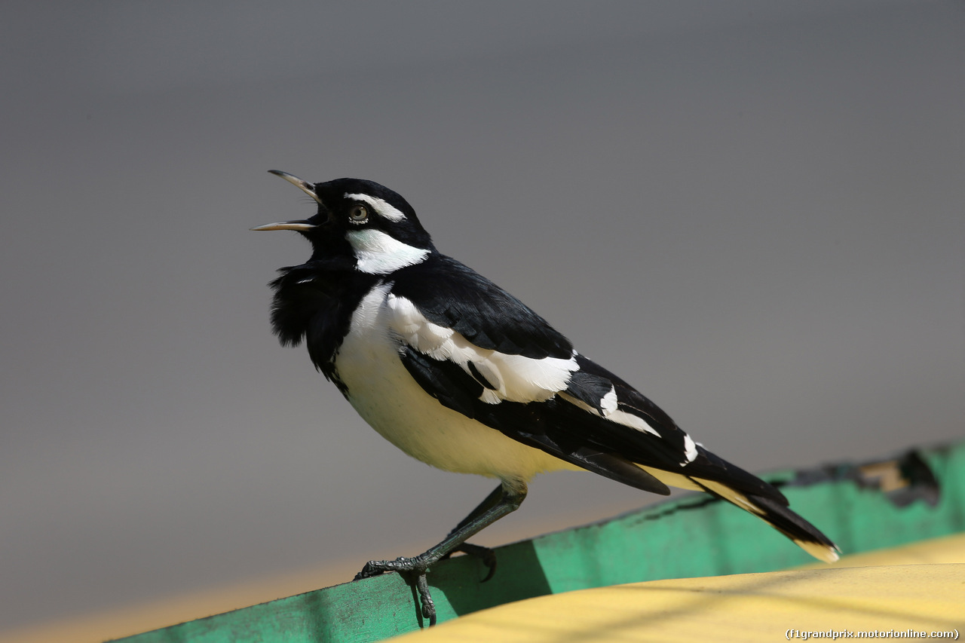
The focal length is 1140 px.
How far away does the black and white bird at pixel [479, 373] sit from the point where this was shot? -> Estimated at 0.369 m.
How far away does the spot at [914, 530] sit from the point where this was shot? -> Estimated at 0.548 m.
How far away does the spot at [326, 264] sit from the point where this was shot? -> Estimated at 0.399 m.
